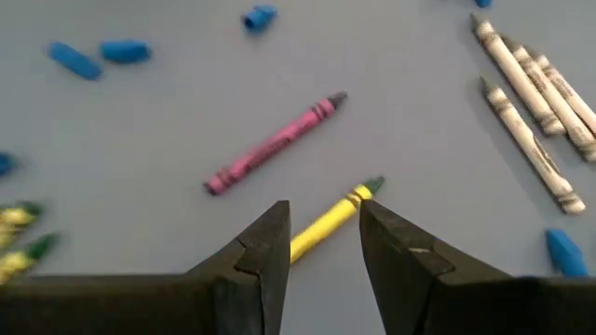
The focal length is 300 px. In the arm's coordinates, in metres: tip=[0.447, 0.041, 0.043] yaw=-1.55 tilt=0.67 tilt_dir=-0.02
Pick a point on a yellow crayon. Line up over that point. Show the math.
Yellow crayon: pixel (328, 221)
Going straight down, the gripper lands at: (317, 229)
Gap right in the picture ≈ 0.006 m
Gap up in the picture ≈ 0.004 m
Picture right, in the arm's axes = (cos(yaw), sin(yaw)) = (cos(-1.55), sin(-1.55)) = (0.021, -1.000)
Picture up, in the arm's axes = (-sin(yaw), cos(yaw)) = (1.000, 0.021)
Move = gap right × picture right + gap up × picture up = 0.006 × (0.021, -1.000) + 0.004 × (1.000, 0.021) = (0.004, -0.006) m
New position = tip + move = (0.447, 0.041) + (0.004, -0.006) = (0.451, 0.035) m
Length of the move = √(0.004² + (-0.006)²) = 0.007 m
Lined up to begin with (within 0.02 m)? 0.007 < 0.02, so yes
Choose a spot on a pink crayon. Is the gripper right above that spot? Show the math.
Pink crayon: pixel (273, 144)
Going straight down, the gripper lands at: (317, 229)
Gap right in the picture ≈ -0.022 m
Gap up in the picture ≈ 0.042 m
Picture right, in the arm's axes = (cos(yaw), sin(yaw)) = (cos(-1.55), sin(-1.55)) = (0.021, -1.000)
Picture up, in the arm's axes = (-sin(yaw), cos(yaw)) = (1.000, 0.021)
Move = gap right × picture right + gap up × picture up = -0.022 × (0.021, -1.000) + 0.042 × (1.000, 0.021) = (0.042, 0.023) m
New position = tip + move = (0.447, 0.041) + (0.042, 0.023) = (0.489, 0.064) m
Length of the move = √(0.042² + 0.023²) = 0.048 m
Lined up (within 0.02 m)? 0.048 ≥ 0.02, so no
